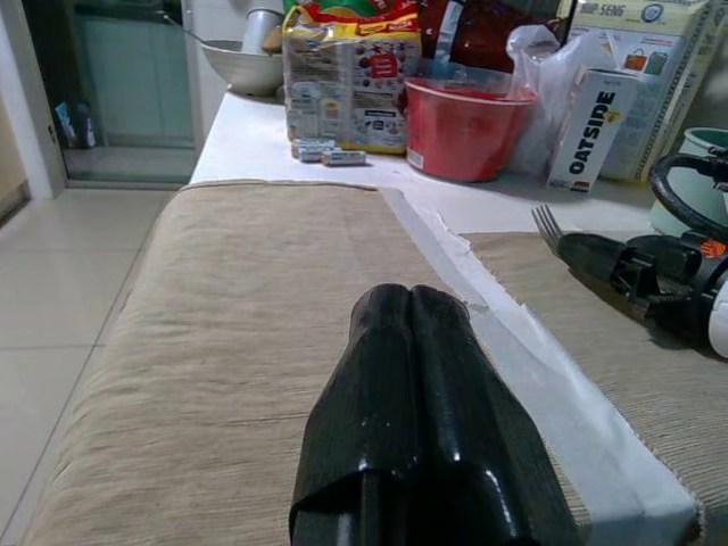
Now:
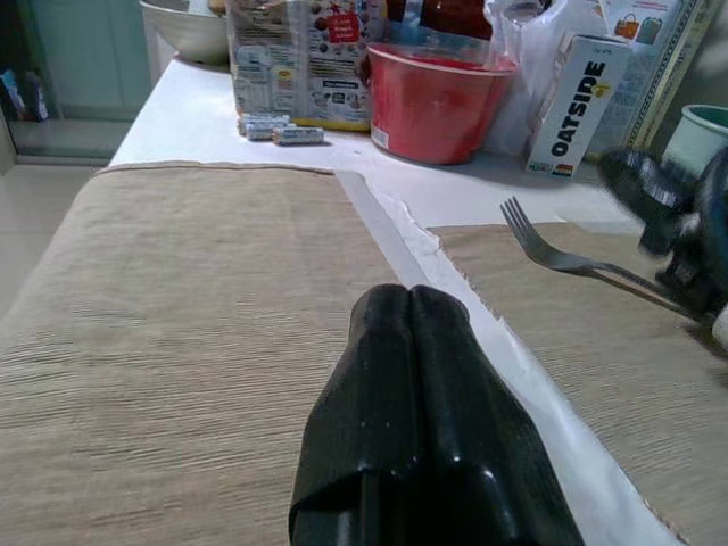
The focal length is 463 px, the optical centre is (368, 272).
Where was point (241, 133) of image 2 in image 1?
[294, 156]
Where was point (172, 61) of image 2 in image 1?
[226, 94]
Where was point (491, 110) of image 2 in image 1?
[514, 135]
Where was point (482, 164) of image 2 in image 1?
[507, 181]
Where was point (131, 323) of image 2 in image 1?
[231, 300]
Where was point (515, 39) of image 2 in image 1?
[535, 73]
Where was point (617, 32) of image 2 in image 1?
[626, 65]
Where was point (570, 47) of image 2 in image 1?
[583, 79]
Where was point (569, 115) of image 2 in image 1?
[584, 138]
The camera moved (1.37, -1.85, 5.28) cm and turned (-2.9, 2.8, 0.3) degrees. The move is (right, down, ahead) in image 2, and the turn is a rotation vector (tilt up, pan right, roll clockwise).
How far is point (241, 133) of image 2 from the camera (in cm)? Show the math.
Match in image 1: (294, 156)
Lens distortion: small
Corrected for the turn = (294, 156) rotated by (2.9, -2.8, -0.3) degrees = (269, 130)
Shift in x = 269 − 241 = 28 px
Pixels from centre = 269 − 368 = -99 px
Depth = (focal length × move right − pixels from centre × move ahead) ÷ shift = (463 × 1.37 − (-99) × 5.28) ÷ 28 = (634.31 − (-522.72)) ÷ 28 = 1157.03 ÷ 28 = 41.3 cm
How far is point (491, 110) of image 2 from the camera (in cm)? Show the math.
Match in image 1: (514, 135)
Lens distortion: small
Corrected for the turn = (514, 135) rotated by (2.9, -2.8, -0.3) degrees = (491, 111)
Shift in y = 111 − 110 = 1 px, too small to triangulate
Depth ≈ 40.3 cm
